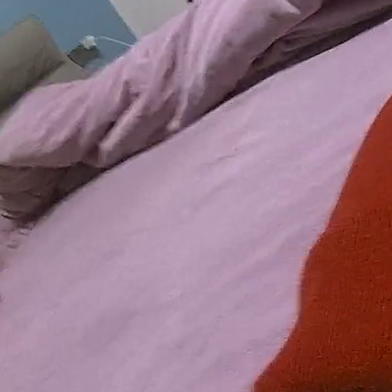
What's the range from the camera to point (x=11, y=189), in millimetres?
1263
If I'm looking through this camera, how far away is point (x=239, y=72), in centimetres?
91.2
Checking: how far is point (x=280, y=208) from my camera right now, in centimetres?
40.1
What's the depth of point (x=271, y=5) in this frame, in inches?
32.5
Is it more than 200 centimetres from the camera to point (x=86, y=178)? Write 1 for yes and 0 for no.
0
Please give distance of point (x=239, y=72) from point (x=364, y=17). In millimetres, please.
230
